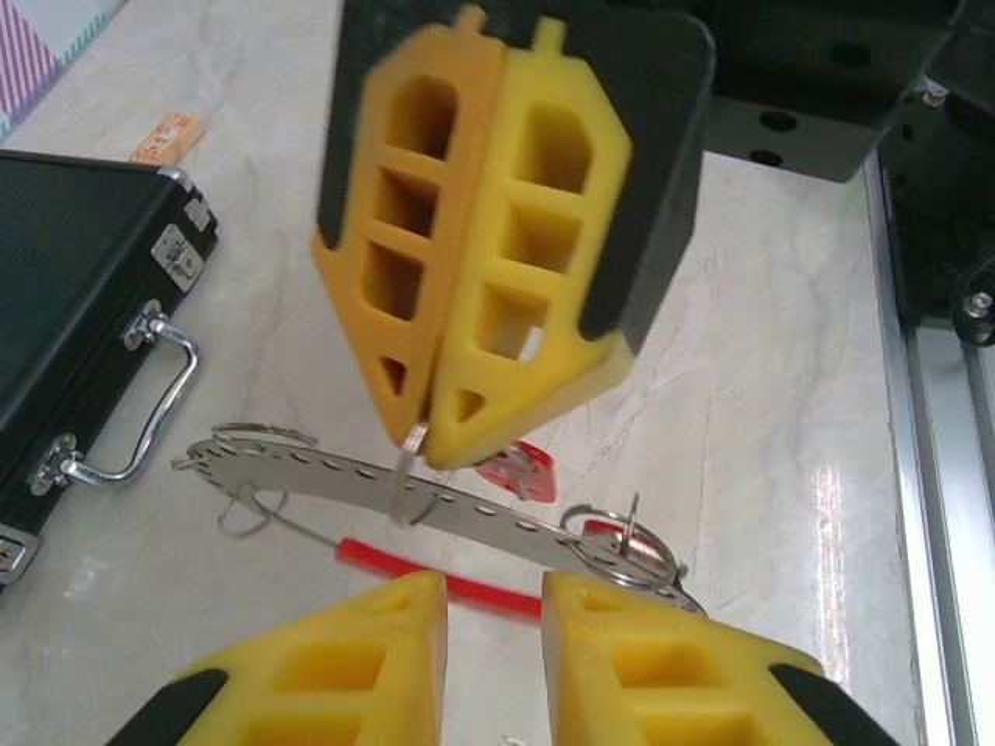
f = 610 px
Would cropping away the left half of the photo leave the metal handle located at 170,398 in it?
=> no
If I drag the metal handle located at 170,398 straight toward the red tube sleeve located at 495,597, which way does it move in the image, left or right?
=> right
